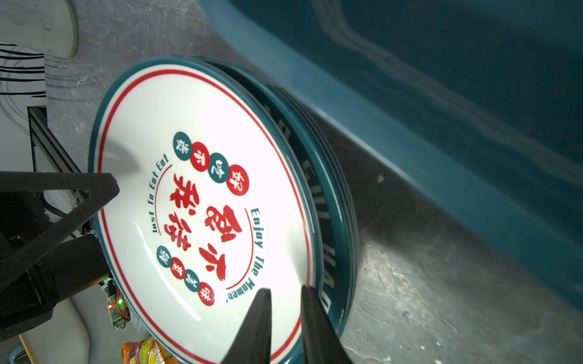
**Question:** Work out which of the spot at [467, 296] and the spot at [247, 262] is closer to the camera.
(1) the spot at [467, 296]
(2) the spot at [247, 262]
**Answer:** (1) the spot at [467, 296]

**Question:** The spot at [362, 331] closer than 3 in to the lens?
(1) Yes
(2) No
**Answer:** (2) No

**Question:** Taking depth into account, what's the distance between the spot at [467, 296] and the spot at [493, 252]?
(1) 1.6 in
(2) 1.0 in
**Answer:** (2) 1.0 in

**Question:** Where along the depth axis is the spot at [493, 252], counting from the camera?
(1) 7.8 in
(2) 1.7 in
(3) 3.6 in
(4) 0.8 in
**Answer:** (3) 3.6 in

